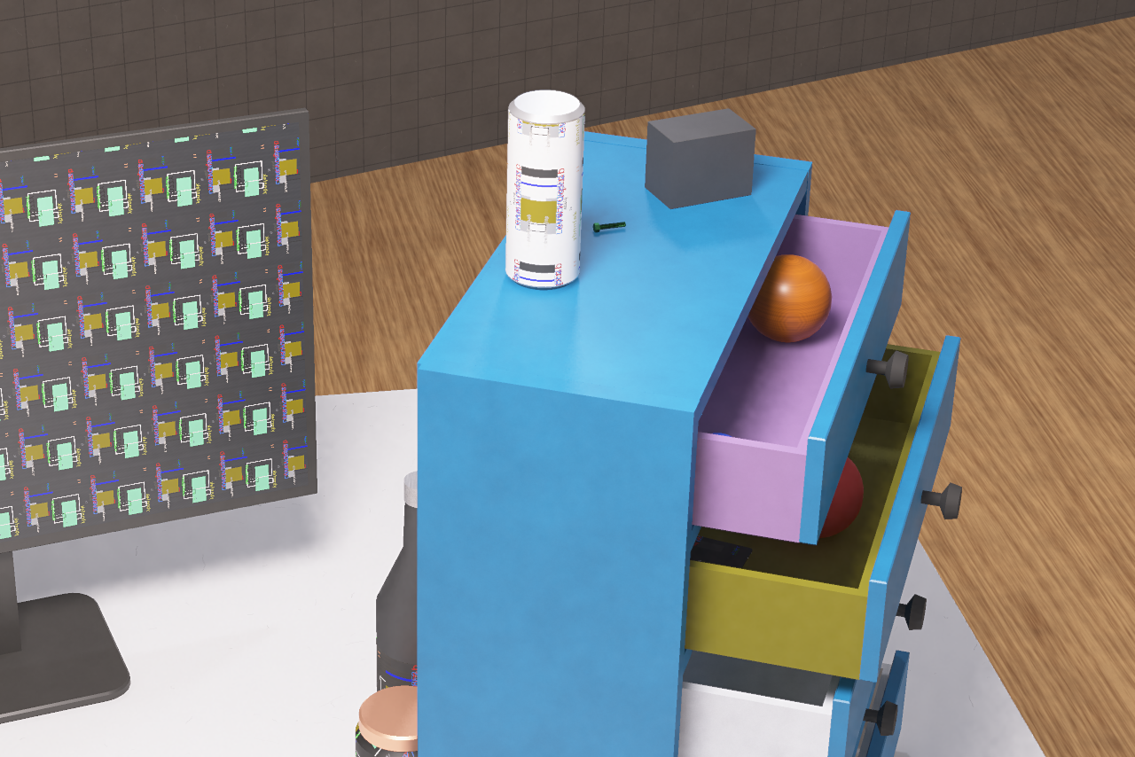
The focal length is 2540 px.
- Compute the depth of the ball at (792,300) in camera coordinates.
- Depth: 1.91 metres.
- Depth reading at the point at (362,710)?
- It's 2.00 metres away.
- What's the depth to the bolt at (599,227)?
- About 1.88 metres from the camera.
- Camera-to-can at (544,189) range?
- Somewhere near 1.76 metres.
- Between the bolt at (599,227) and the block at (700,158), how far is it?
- I'd say 0.10 metres.
